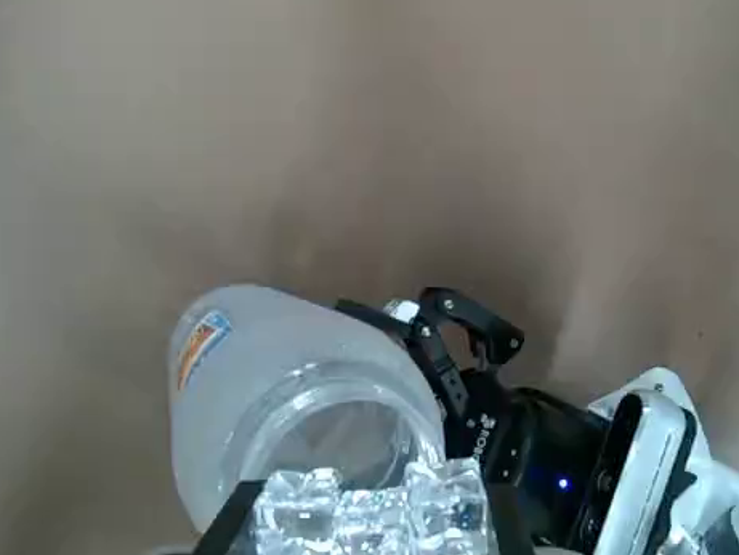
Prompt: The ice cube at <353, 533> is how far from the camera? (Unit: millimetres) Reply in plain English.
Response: It's roughly 139 mm from the lens.

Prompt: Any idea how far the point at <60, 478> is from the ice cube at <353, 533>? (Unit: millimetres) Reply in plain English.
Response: Best guess: 295 mm.

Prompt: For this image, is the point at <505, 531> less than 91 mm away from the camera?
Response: no

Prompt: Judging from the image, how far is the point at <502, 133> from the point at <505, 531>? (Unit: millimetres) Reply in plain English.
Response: Best guess: 372 mm.

